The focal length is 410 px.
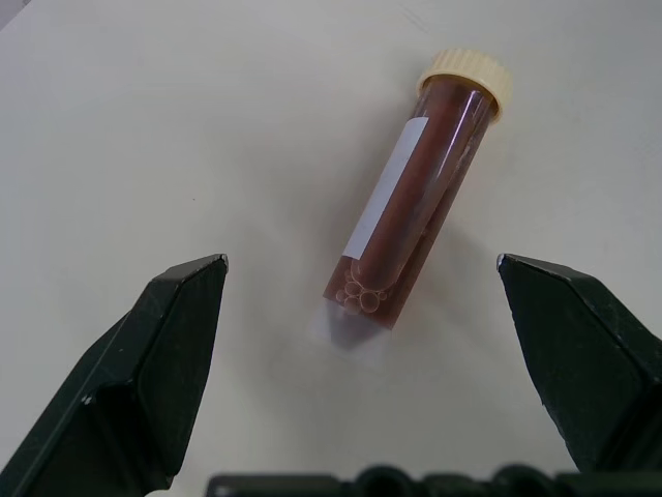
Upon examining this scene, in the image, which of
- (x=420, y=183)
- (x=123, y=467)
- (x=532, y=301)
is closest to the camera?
(x=123, y=467)

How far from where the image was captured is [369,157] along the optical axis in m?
0.17

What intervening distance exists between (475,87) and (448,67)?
12 mm

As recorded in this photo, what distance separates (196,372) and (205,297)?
0.02 metres

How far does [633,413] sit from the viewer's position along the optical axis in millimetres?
61

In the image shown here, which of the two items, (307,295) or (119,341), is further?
(307,295)

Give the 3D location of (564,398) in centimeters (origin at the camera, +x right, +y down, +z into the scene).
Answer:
(4.4, 2.8, 7.7)

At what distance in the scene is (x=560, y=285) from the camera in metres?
0.08

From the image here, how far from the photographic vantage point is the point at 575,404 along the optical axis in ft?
0.24

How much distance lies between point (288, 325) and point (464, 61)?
113mm

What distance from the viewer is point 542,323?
84 mm

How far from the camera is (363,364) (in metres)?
0.15

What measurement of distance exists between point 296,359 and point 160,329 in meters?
0.09

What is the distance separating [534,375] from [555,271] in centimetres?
2.4

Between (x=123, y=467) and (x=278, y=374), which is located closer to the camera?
(x=123, y=467)

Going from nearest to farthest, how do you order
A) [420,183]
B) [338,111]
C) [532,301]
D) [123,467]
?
[123,467] < [532,301] < [420,183] < [338,111]

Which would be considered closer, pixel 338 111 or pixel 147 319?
pixel 147 319

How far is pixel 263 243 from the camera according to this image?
164mm

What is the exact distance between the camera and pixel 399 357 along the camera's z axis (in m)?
0.15

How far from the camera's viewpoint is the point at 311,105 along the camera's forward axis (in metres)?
0.17

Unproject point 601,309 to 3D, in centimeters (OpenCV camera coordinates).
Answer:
(4.6, 1.0, 6.9)

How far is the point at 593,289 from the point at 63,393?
8.9 cm

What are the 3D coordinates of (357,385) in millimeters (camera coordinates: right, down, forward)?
(9, 49, 147)
